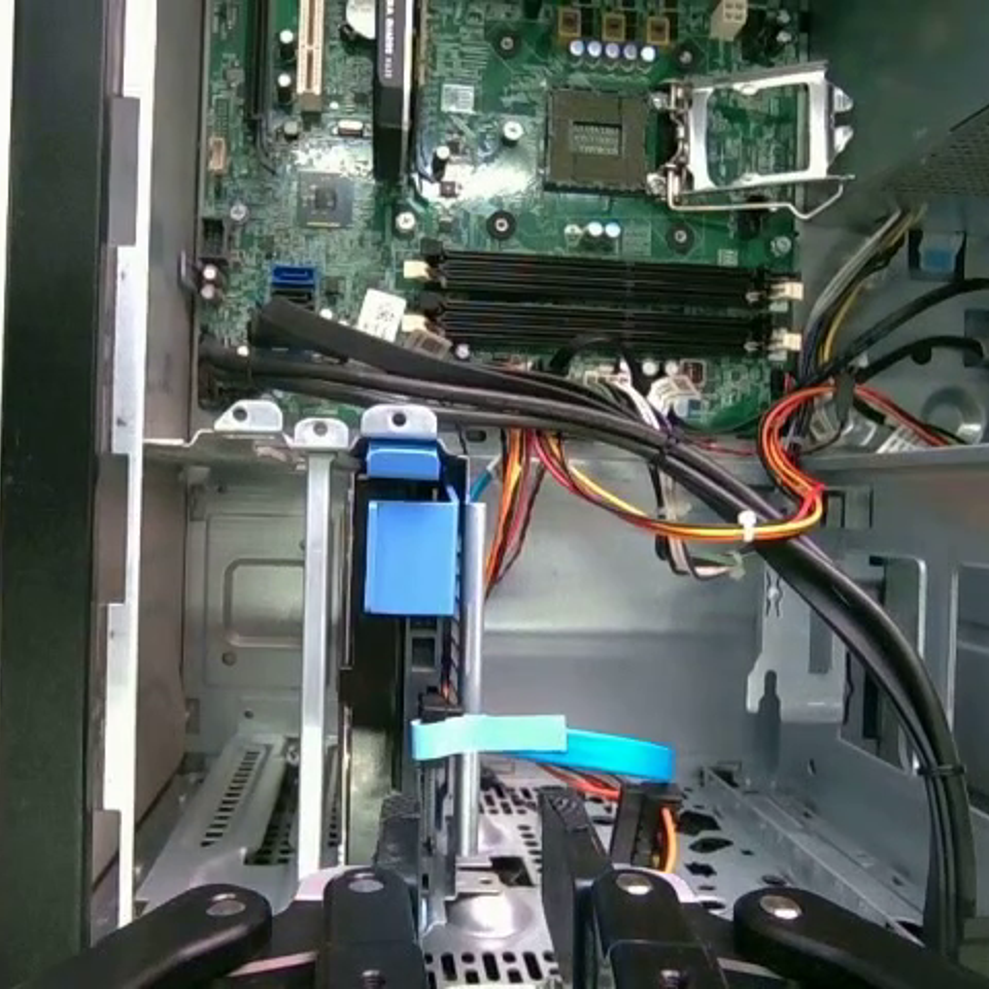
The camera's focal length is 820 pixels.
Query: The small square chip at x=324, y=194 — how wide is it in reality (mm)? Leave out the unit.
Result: 21
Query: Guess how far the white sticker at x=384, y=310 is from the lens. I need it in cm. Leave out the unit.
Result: 26
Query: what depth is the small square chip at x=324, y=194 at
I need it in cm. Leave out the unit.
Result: 32
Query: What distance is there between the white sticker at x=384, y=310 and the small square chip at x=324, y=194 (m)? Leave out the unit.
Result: 0.09
